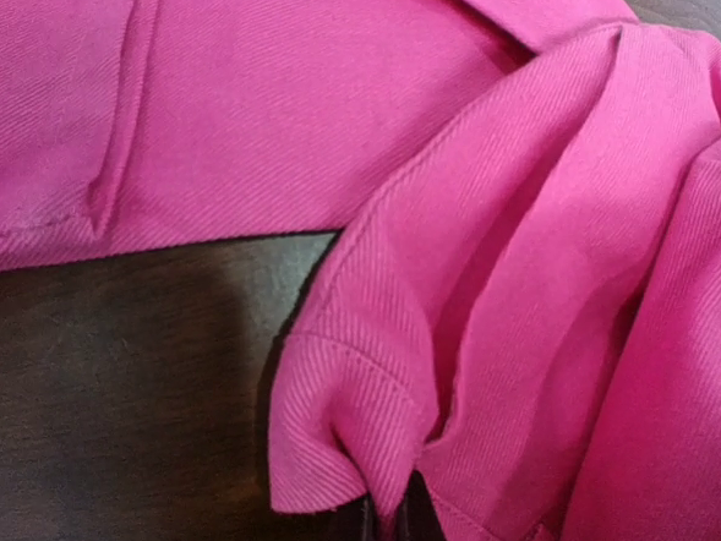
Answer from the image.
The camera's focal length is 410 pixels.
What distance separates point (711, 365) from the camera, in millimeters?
92 mm

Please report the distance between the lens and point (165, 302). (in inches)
3.7 in

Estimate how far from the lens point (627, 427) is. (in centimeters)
10.1 cm

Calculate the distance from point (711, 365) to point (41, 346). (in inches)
7.5 in

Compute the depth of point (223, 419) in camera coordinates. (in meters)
0.094 m

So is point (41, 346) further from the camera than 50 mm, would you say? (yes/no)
Yes

